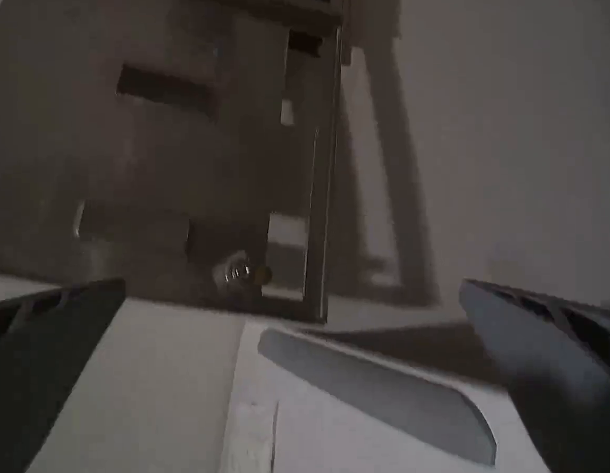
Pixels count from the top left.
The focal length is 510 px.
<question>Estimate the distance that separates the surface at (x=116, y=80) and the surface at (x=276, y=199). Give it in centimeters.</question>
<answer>19.0 cm.</answer>
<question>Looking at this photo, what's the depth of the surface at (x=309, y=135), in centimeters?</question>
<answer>52.1 cm.</answer>
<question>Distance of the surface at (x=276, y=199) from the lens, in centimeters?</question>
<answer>50.8 cm.</answer>
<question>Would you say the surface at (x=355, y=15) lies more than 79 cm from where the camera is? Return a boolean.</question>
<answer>False</answer>
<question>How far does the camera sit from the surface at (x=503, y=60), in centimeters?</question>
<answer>62.5 cm.</answer>
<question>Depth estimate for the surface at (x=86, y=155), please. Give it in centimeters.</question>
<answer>38.8 cm.</answer>
